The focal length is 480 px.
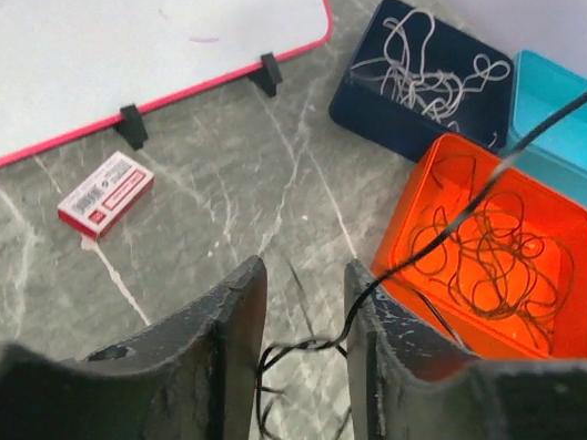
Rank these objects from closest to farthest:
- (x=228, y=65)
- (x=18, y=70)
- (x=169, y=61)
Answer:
(x=18, y=70) → (x=169, y=61) → (x=228, y=65)

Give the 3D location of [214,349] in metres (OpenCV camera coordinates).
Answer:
(-0.013, 0.022, 0.083)

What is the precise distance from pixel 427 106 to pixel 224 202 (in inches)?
11.02

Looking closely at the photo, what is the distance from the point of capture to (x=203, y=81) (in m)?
0.448

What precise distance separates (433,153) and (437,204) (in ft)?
0.213

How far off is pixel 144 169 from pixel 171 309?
119 mm

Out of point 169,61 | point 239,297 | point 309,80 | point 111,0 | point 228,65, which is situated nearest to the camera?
point 239,297

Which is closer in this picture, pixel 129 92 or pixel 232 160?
pixel 129 92

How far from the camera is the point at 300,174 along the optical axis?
1.514 ft

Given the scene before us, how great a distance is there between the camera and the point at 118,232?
0.384 metres

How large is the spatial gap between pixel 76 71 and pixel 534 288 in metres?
0.455

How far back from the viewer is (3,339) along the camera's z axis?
325mm

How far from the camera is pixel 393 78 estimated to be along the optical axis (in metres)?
0.557

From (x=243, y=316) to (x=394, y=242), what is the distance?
29.4 centimetres

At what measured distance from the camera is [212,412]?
2.99 inches

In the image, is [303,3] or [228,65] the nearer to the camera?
[228,65]

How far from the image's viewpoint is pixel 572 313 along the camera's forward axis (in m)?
0.418

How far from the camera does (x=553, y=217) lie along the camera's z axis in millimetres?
478

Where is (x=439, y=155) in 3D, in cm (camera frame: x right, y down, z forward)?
(15.0, -6.6, 48.1)

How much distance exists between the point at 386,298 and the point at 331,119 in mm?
423

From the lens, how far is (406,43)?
0.579m

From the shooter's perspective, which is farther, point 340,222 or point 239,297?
point 340,222

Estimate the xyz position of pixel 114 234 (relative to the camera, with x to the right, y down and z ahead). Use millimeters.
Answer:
(-139, 11, 382)
